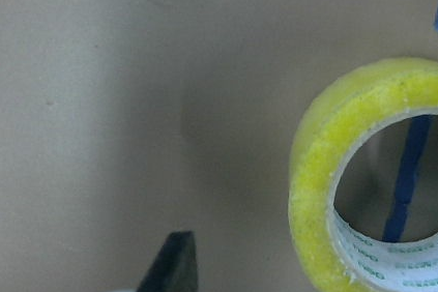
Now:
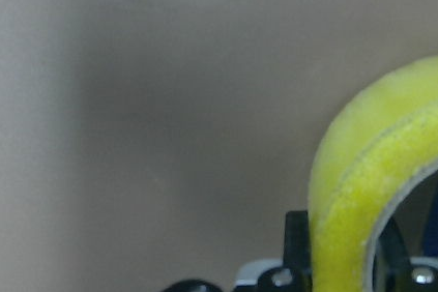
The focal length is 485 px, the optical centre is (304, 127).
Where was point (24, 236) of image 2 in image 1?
[70, 190]
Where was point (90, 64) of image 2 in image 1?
[133, 47]
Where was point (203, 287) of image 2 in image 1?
on the gripper
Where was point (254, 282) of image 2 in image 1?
on the gripper
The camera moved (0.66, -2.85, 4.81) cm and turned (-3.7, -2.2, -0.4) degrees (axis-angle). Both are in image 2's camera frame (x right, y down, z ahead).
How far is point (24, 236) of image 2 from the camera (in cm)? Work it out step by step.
Same point in image 1: (70, 190)
Lens distortion: small
Without the rotation = (70, 190) rotated by (3.7, 2.2, 0.4) degrees = (94, 156)
Parallax in y = 156 - 236 = -80 px
Pixels from centre = 156 - 127 = 29 px
Depth = (focal length * move down - pixels from centre * move ahead) / parallax = (485 * (-2.85) - 29 * 4.81) / (-80) = (-1382.25 - 139.49) / (-80) = -1521.74 / (-80) = 19.0 cm
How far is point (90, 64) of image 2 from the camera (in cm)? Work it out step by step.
Same point in image 1: (133, 47)
Lens distortion: small
Without the rotation = (133, 47) rotated by (3.7, 2.2, 0.4) degrees = (152, 15)
Parallax in x = 152 - 90 = 62 px
Pixels from centre = 152 - 304 = -152 px
Depth = (focal length * move right - pixels from centre * move ahead) / parallax = (485 * 0.66 - (-152) * 4.81) / 62 = (320.1 - (-731.12)) / 62 = 1051.22 / 62 = 17.0 cm
